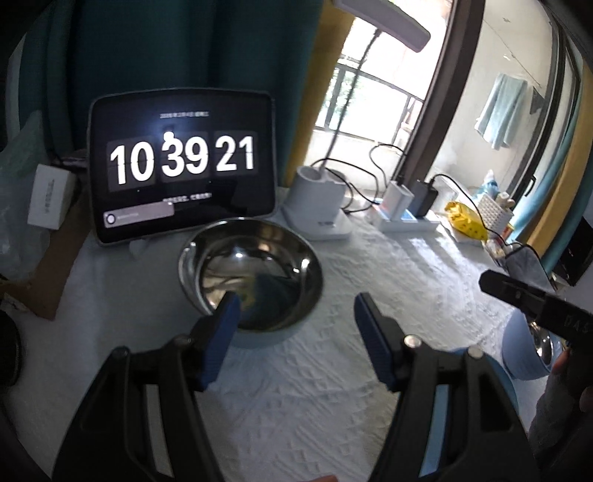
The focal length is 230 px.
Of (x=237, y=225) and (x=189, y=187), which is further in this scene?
(x=189, y=187)

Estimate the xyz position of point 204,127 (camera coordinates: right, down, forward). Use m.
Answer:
(-0.109, -0.136, 0.237)

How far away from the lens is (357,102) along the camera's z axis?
1.72 metres

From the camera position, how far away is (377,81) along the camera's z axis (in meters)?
1.58

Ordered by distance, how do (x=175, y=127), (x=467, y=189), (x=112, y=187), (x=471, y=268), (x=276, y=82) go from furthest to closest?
(x=467, y=189), (x=471, y=268), (x=276, y=82), (x=175, y=127), (x=112, y=187)

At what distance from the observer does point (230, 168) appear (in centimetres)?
27.0

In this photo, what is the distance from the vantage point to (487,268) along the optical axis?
1.280ft

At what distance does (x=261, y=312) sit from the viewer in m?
0.18

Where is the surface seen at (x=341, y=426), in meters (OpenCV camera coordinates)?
(0.041, 0.162, 0.145)

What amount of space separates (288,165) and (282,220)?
3.84 inches

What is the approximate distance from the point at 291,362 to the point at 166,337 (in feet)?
0.38

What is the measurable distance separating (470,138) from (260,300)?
2834 mm

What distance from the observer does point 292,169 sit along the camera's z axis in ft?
1.22

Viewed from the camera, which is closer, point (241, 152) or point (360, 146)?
point (241, 152)

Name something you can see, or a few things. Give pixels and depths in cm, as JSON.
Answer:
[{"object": "clock", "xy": [182, 163], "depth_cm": 23.3}]

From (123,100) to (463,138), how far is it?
2.86 m

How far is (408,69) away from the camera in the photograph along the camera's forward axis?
1499 mm

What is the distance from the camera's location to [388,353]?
7.2 centimetres
